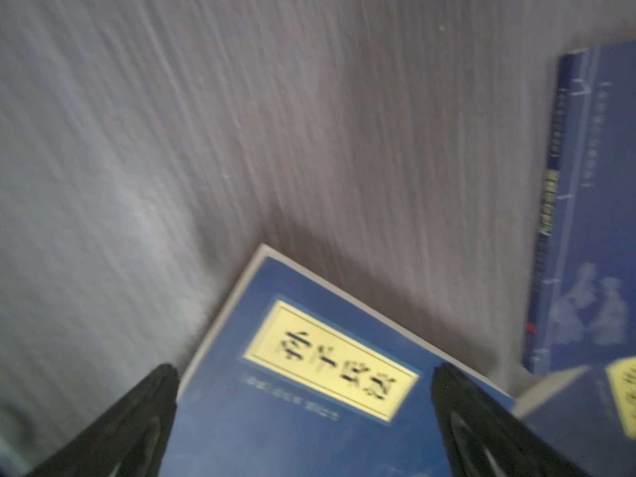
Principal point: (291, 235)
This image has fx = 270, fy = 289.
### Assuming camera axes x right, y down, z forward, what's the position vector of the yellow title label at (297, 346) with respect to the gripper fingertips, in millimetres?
(-2, 2, 33)

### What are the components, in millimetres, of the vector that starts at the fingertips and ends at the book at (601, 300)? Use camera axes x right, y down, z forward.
(189, -8, 74)

